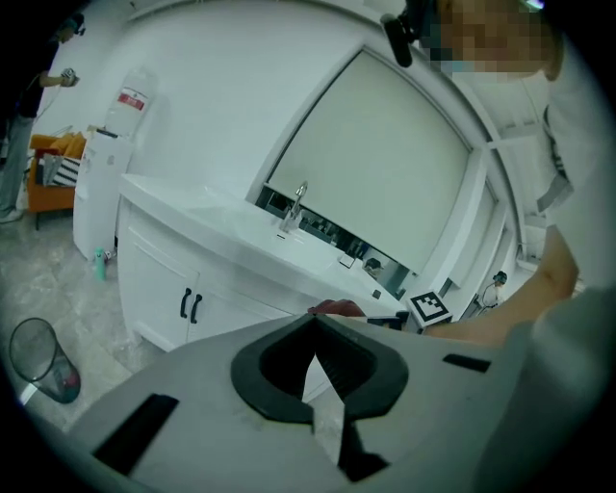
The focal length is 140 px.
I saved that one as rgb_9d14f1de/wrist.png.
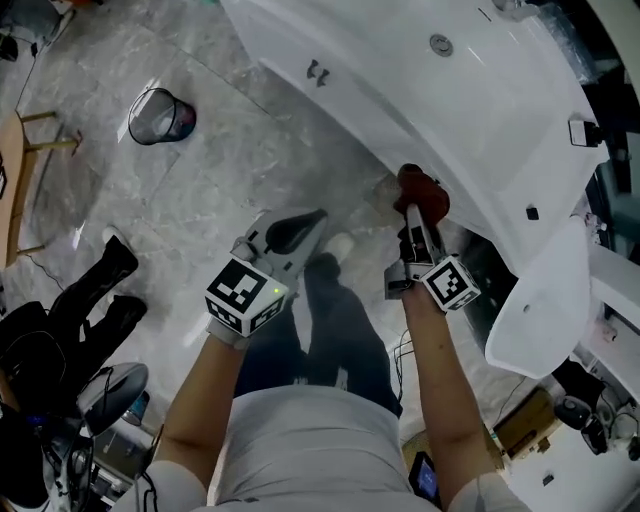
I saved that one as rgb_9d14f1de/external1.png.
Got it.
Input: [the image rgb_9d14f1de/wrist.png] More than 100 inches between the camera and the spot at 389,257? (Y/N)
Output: N
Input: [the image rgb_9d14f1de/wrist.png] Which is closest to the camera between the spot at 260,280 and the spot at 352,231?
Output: the spot at 260,280
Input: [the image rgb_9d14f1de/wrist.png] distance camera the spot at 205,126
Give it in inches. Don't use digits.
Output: twenty-three inches
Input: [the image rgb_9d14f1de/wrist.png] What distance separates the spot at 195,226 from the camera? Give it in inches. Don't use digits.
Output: ten inches
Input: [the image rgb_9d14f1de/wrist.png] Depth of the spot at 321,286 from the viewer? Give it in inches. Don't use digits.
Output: twelve inches
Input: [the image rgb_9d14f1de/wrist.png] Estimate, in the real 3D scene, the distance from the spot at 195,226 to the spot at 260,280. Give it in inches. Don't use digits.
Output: seven inches
